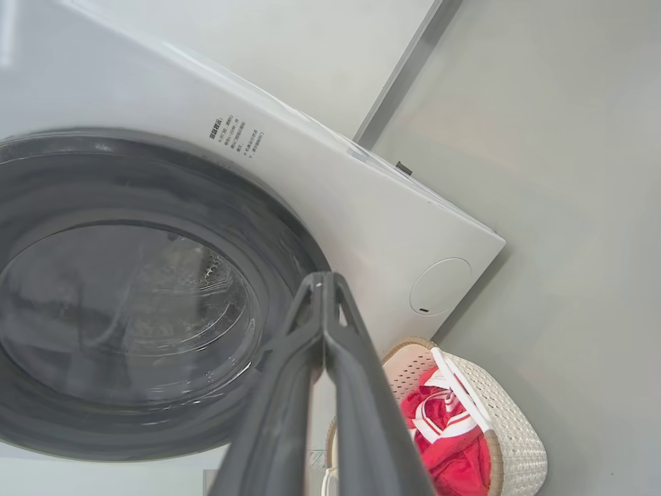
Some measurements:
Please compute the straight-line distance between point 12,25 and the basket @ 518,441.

approx 645 millimeters

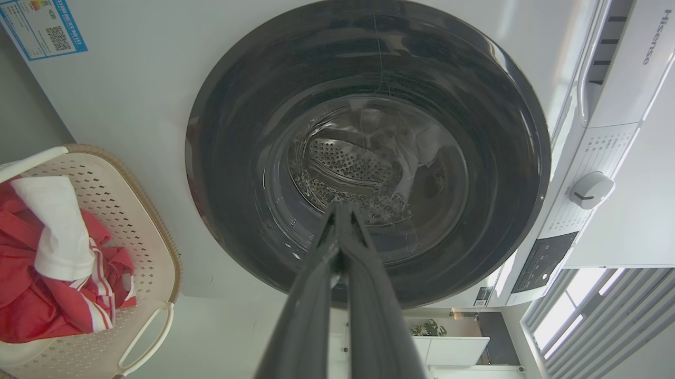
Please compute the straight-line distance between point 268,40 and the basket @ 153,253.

approx 394 millimeters

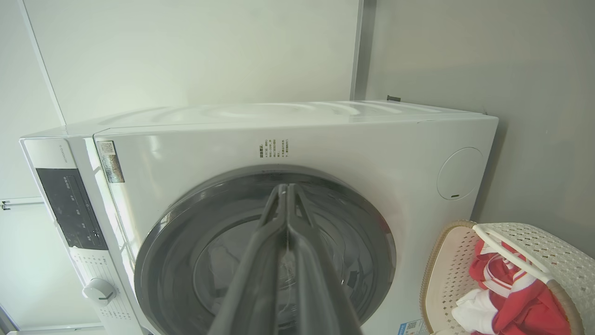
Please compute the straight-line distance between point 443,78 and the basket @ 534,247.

approx 477 millimeters

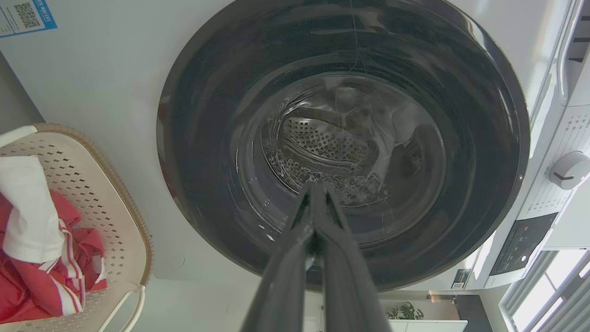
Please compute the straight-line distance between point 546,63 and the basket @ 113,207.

approx 629 millimeters

